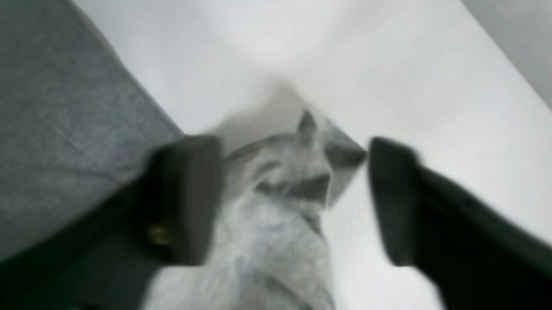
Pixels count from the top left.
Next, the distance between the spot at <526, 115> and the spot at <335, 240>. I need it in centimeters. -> about 31.0 cm
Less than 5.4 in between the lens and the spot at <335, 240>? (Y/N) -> N
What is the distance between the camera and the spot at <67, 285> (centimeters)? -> about 5.8 cm
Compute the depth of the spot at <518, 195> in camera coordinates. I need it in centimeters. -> about 35.4 cm
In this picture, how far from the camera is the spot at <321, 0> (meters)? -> about 0.327 m
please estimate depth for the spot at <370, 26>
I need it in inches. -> about 13.3 in
